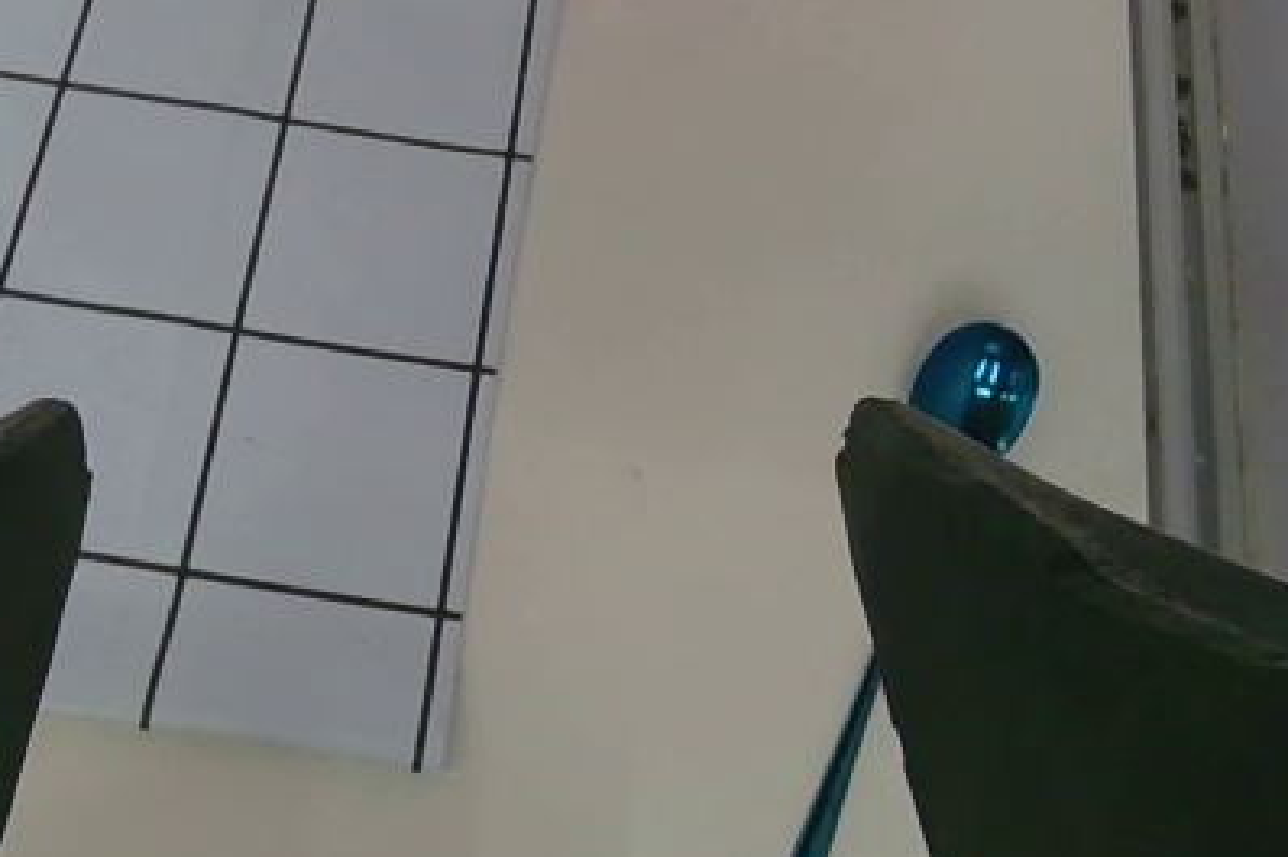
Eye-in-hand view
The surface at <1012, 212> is 0 mm above the table.
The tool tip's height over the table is 269 mm.
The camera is 414 mm above the table.
